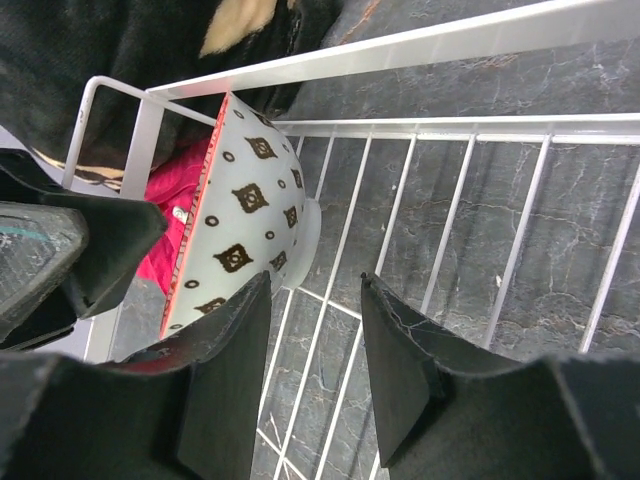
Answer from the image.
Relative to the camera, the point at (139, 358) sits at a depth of 71 mm.
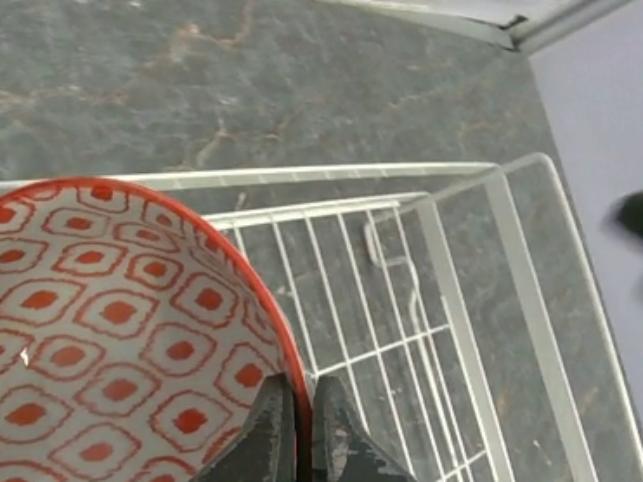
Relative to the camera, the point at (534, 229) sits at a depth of 671 mm.
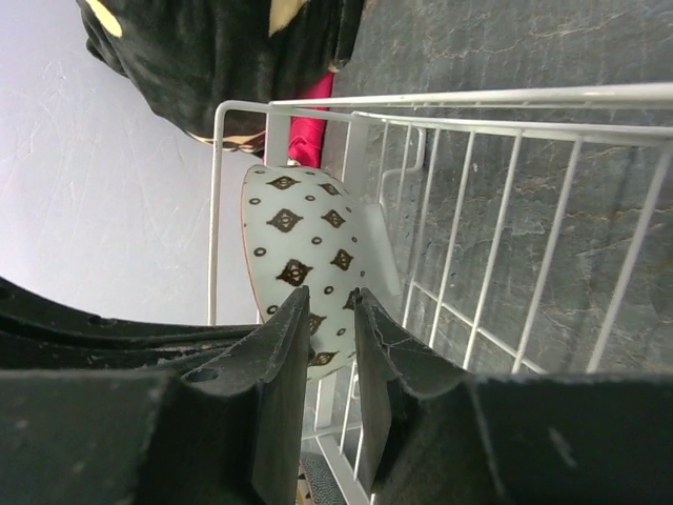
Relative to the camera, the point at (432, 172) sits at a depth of 276 mm.
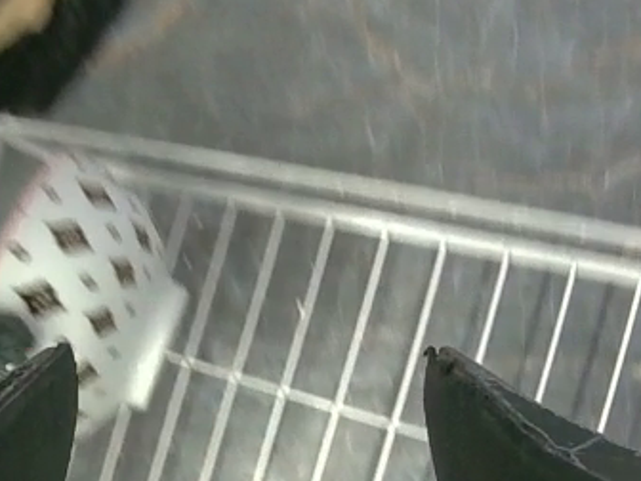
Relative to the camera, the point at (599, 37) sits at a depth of 373 mm.
